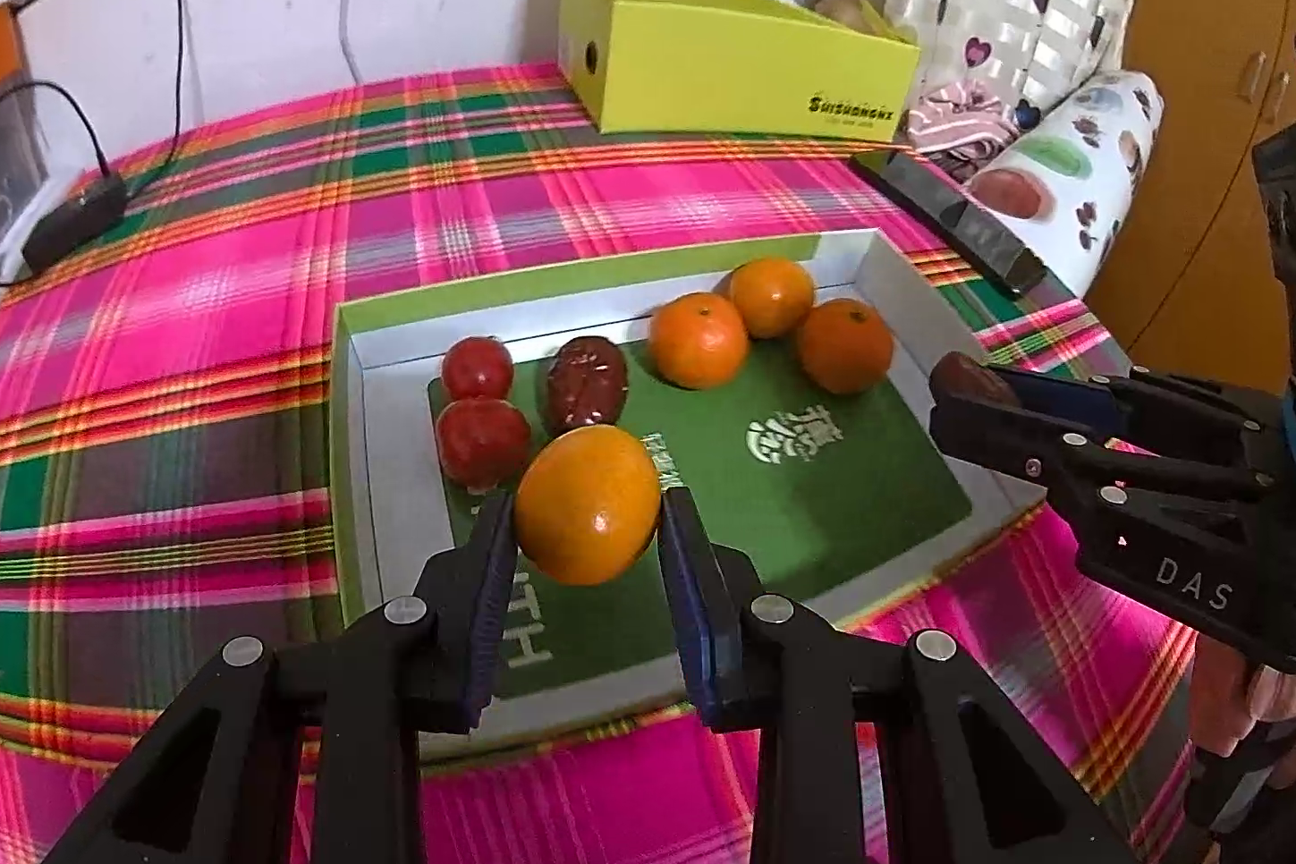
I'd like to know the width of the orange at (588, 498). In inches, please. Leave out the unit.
1.2

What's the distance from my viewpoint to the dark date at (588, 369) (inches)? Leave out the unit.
7.3

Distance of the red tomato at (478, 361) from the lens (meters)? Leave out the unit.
0.185

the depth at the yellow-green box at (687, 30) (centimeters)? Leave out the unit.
30.7

